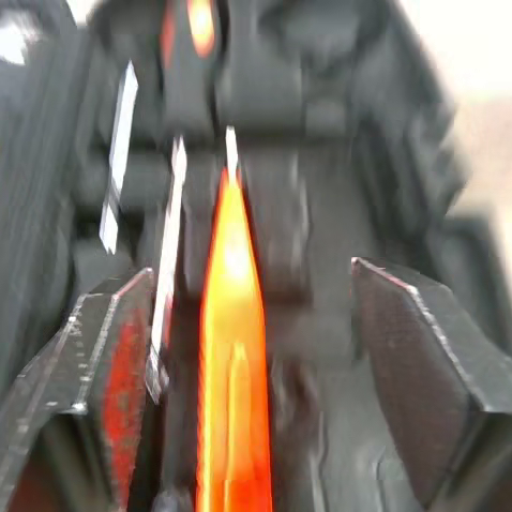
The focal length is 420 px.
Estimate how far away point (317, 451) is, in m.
0.110
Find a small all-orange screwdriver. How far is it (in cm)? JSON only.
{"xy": [234, 457], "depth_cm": 9.8}
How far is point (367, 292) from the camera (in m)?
0.102
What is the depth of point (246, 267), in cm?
12.2
